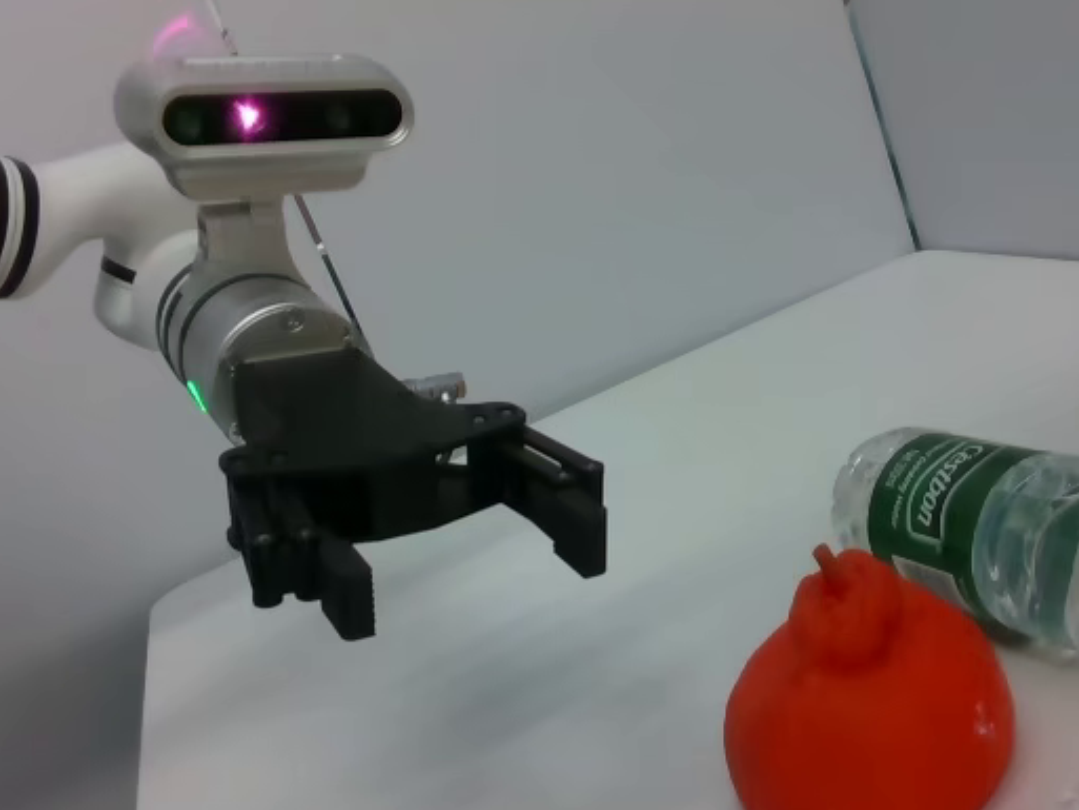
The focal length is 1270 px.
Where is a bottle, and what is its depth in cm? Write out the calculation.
Location: (1075, 552)
Endpoints: (1038, 638), (1070, 455)
Span in pixels = √((1070 − 1038)² + (638 − 455)²) = 186 px
Actual span ≈ 5.8 cm
Distance = focal length × actual span / span in pixels = 1270 × 5.8 / 186 = 39.6 cm
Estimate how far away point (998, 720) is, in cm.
36.3
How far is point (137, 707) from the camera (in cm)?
87.4
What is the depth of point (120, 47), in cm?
78.5
